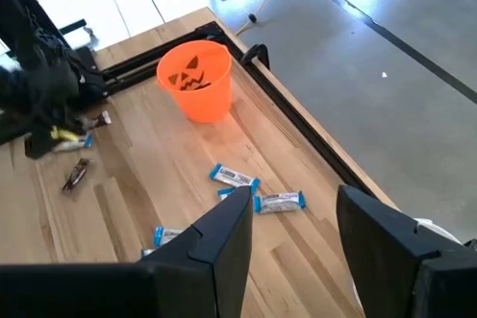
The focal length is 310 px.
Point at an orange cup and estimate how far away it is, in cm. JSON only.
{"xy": [193, 67], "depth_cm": 69.1}
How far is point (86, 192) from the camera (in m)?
0.597
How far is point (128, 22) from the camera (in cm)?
237.8
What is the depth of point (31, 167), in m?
0.636
